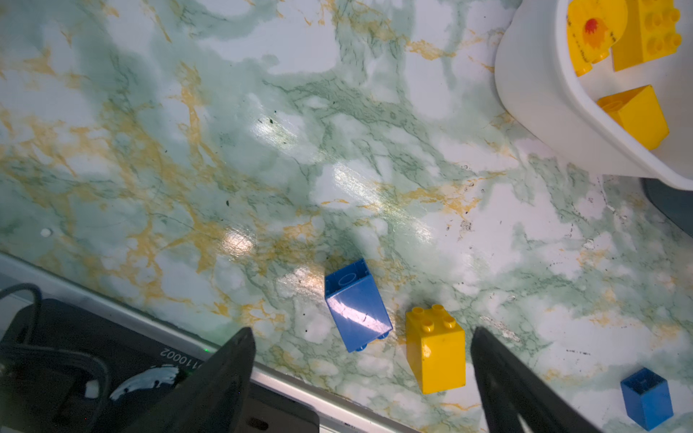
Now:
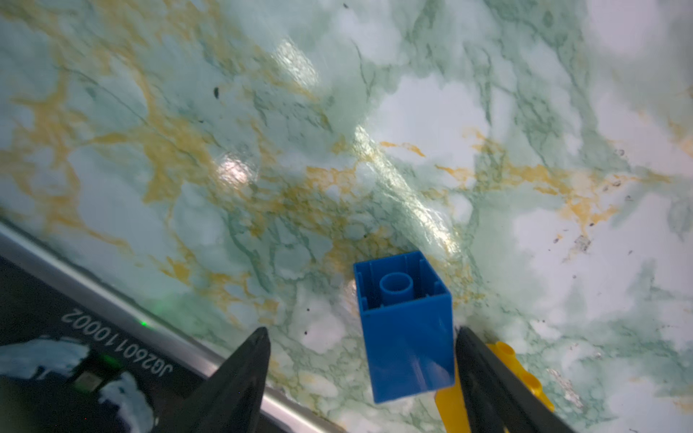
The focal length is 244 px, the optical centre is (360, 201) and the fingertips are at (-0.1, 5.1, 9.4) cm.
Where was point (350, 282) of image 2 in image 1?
[323, 288]
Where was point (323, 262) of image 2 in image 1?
[306, 281]
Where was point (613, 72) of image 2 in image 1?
[440, 128]
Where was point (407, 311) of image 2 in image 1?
[351, 290]
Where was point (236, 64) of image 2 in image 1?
[235, 186]
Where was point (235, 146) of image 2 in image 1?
[242, 228]
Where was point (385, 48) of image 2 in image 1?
[310, 156]
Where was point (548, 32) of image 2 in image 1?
[395, 121]
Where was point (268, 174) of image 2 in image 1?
[262, 237]
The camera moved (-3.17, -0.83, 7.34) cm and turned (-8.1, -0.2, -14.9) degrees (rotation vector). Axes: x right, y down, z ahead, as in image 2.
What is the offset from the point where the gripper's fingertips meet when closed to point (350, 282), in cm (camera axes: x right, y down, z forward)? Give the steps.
Match in image 1: (323, 288)
Lens distortion: small
With the camera's turn undone = (323, 288) rotated by (8.1, 0.2, 14.9) degrees = (309, 239)
Parallax in y = 239 - 282 = -43 px
Pixels from centre = 239 - 201 = 38 px
Depth = (focal length × move down - pixels from centre × move ahead) / parallax = (244 × (-0.83) - 38 × 7.34) / (-43) = (-202.52 - 278.92) / (-43) = -481.44 / (-43) = 11.2 cm
Right of the camera ≈ -0.5 cm
Down from the camera ≈ 3.5 cm
From the fingertips = (right, down, depth) - fingertips = (-0.5, 3.5, 11.2) - (-0.1, 5.1, 9.4) = (-0.4, -1.6, 1.8) cm
Would closing now pinch that exact spot? no
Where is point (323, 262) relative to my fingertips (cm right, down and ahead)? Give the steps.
Match in image 1: (306, 281)
Lens distortion: small, but non-square pixels can throw off triangulation
Depth by eye ≈ 10.9 cm
Right of the camera = (x - centre x) × depth / focal length = (323 - 360) × 10.9 / 244 = -1.7 cm
Down from the camera = (y - centre y) × depth / focal length = (262 - 201) × 10.9 / 244 = 2.7 cm
From the fingertips = (right, down, depth) - fingertips = (-1.7, 2.7, 10.9) - (-0.1, 5.1, 9.4) = (-1.6, -2.4, 1.5) cm
Would closing now pinch that exact spot? no
